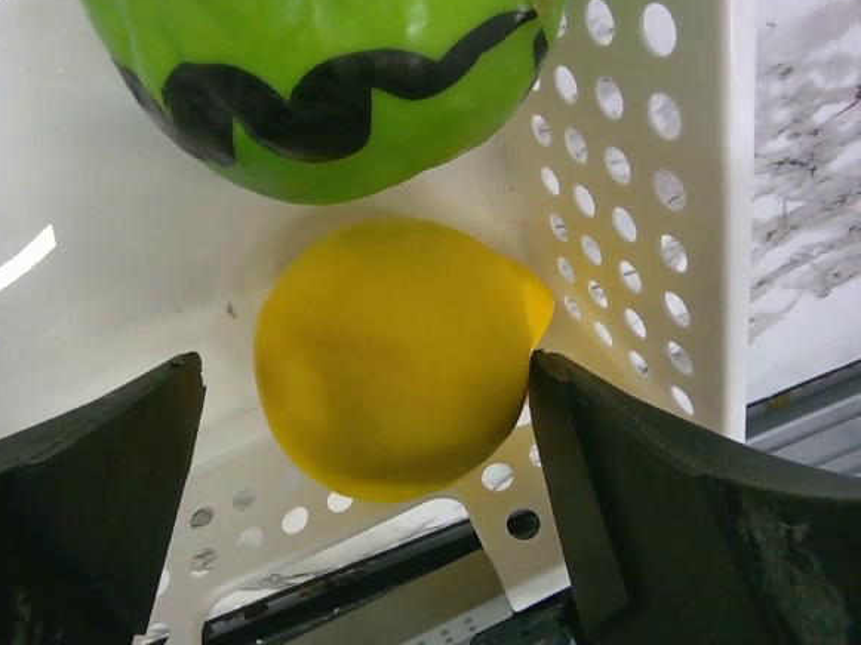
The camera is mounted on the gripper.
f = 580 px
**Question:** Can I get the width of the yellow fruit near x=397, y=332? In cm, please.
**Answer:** Probably around 6.6 centimeters.

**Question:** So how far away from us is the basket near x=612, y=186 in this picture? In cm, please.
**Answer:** About 12.7 centimeters from the camera.

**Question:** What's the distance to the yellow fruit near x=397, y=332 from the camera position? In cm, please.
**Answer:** Approximately 12.5 centimeters.

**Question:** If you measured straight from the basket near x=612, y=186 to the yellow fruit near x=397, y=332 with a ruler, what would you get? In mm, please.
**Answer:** About 57 millimeters apart.

